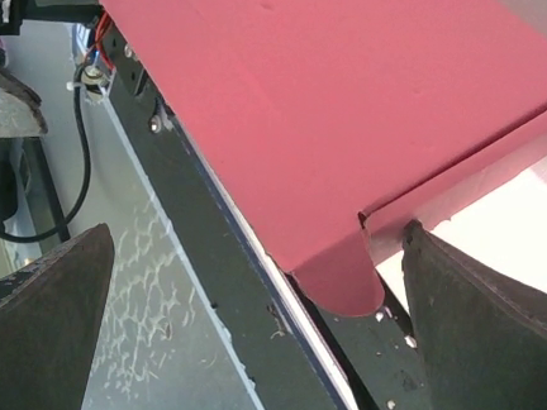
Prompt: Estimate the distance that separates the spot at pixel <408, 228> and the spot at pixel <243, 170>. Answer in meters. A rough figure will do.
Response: 0.05 m.

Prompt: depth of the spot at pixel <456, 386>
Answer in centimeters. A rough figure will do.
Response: 11 cm.

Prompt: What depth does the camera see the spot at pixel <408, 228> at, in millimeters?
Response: 144 mm.

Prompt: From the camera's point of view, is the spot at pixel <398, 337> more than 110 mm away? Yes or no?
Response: Yes.

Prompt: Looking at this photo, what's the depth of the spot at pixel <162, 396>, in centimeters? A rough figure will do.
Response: 42 cm.

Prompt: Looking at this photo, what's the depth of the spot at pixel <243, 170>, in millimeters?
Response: 141 mm.

